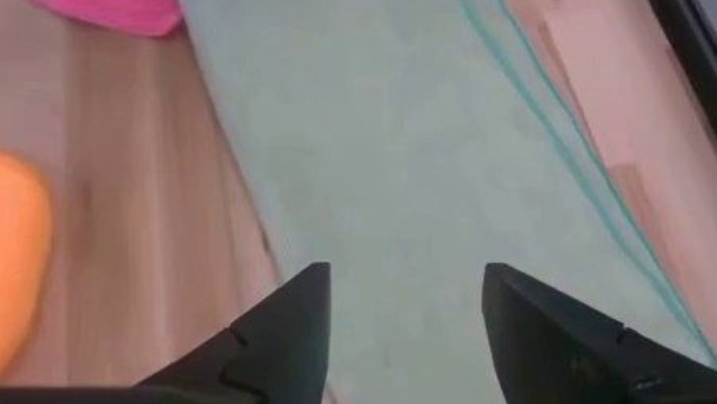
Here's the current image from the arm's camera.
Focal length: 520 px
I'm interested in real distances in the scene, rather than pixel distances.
Q1. Please give distance of pixel (578,92) from pixel (522,257). Reply in plain English.
A1. Between pixel (578,92) and pixel (522,257), the distance is 128 mm.

Q2. Depth estimate for pixel (479,290), please. Reply in plain English.
A2. The range from the camera to pixel (479,290) is 277 mm.

Q3. Measure the straight-line distance from pixel (263,401) to pixel (4,350). Reply in plain English.
A3. Taking depth into account, pixel (263,401) and pixel (4,350) are 198 mm apart.

Q4. is pixel (4,350) nearer to camera compared to pixel (93,106)
Answer yes or no.
A4. Yes.

Q5. Could you check if pixel (500,108) is closer to the camera than 780 mm? Answer yes or no.
A5. Yes.

Q6. How much further from the camera does pixel (578,92) appear to be than pixel (522,257)? Reply in plain English.
A6. Depth-wise, pixel (578,92) exceeds pixel (522,257) by 52 mm.

Q7. Distance from camera to pixel (263,401): does it exceed 40 mm? Answer yes or no.
A7. Yes.

Q8. how far apart pixel (93,106) and pixel (479,290)
Reply in plain English.
A8. A string stretched from pixel (93,106) to pixel (479,290) would measure 228 mm.

